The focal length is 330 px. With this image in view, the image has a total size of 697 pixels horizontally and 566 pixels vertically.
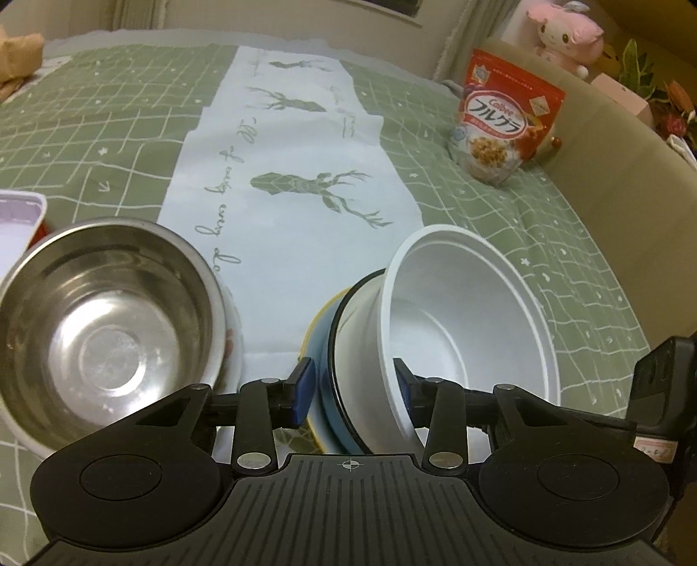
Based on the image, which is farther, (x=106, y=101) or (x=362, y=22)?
(x=362, y=22)

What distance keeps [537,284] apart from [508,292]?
25.8 cm

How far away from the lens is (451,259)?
186 millimetres

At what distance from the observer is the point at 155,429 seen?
65 mm

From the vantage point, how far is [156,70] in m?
0.492

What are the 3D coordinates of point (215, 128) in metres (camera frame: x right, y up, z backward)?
(-0.165, 0.199, -0.345)

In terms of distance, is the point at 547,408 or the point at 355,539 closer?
the point at 355,539

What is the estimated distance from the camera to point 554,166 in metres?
0.707

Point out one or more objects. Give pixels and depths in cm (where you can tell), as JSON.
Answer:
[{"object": "green checked cloth", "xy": [109, 130], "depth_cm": 32.1}, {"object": "red cereal bag", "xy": [500, 126], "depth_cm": 51.5}, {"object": "white deer runner", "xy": [296, 209], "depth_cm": 33.1}, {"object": "pale container", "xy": [17, 217]}, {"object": "white plastic bowl", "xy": [471, 314], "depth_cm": 20.2}, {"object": "steel bowl", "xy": [109, 330], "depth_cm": 19.1}]

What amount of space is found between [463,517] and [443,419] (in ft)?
0.117

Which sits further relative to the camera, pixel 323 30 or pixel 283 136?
pixel 323 30

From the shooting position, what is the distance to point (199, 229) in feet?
0.911

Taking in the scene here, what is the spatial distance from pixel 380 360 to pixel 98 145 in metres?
0.439

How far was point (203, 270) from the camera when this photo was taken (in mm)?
195

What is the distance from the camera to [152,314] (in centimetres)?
21.2

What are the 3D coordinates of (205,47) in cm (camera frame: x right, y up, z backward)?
(-39.4, 66.9, -65.2)

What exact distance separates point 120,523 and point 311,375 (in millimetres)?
97

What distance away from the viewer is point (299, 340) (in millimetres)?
241
